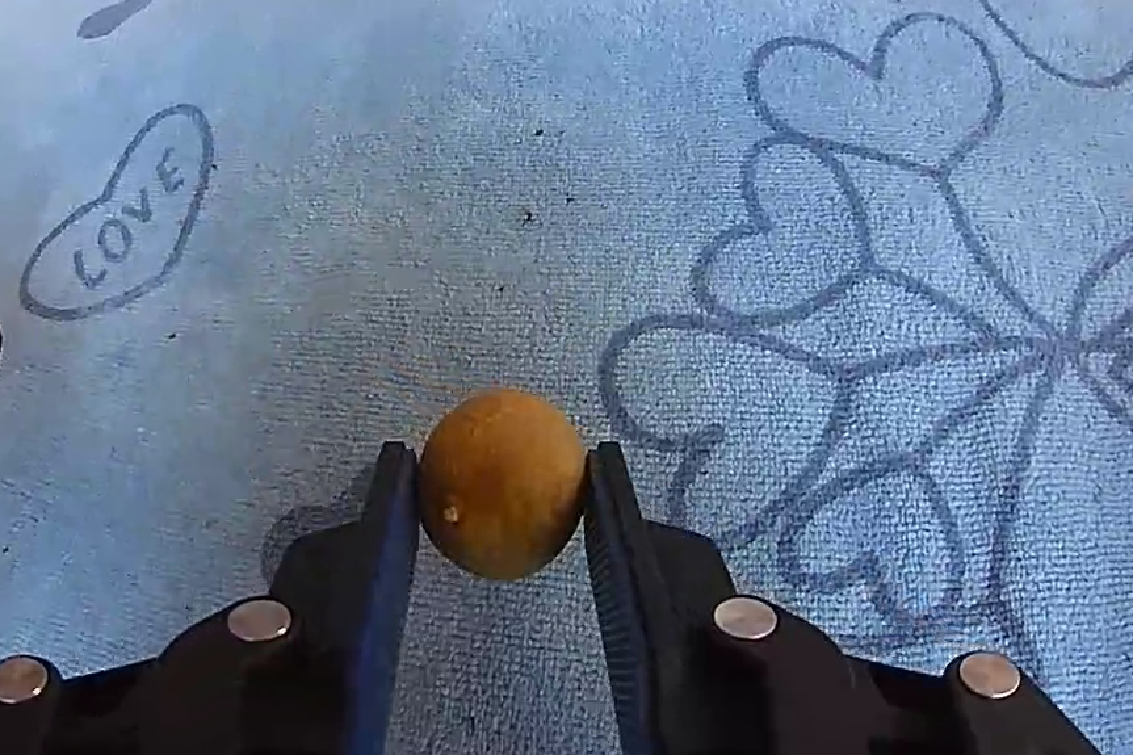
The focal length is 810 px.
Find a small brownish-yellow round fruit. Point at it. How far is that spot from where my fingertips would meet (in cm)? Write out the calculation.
Where the fingertips would meet: at (498, 489), depth: about 12.9 cm
Small brownish-yellow round fruit: at (504, 504), depth: about 10.7 cm
Forward = object depth - fingertip depth = 10.7 - 12.9 = -2.2 cm
Right of the fingertips: about 0.1 cm
Down from the fingertips: about -0.4 cm
Total distance = sqrt(forward^2 + right^2 + down^2) = sqrt((-2.2)^2 + 0.1^2 + (-0.4)^2) = 2.2 cm
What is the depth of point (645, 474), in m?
0.147
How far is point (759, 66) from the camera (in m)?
0.206
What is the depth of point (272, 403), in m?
0.173
